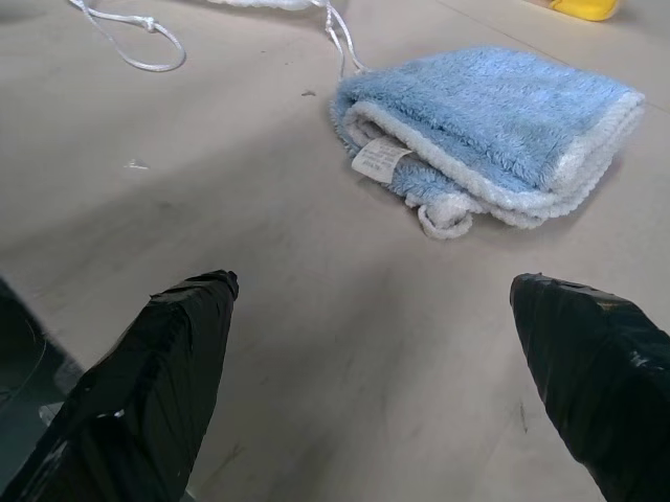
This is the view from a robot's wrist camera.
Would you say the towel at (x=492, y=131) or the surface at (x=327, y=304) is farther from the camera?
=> The towel at (x=492, y=131).
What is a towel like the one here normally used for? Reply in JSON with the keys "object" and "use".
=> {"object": "towel", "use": "drying hands or wiping surfaces"}
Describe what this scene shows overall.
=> A folded, fluffy blue cloth with white edging and a small label lies on a pale, slightly scuffed surface. Two black gripper fingers reach in from the bottom corners, and white cords and part of a white object are visible along the top. A bit of something yellow is cut off at the top right.
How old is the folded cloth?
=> The photo doesn't show how old the cloth is.
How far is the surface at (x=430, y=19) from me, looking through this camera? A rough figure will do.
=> 0.32 metres.
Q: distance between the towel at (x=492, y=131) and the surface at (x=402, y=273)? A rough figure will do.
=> 0.08 metres.
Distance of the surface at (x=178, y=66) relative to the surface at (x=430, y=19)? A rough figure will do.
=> 0.21 metres.
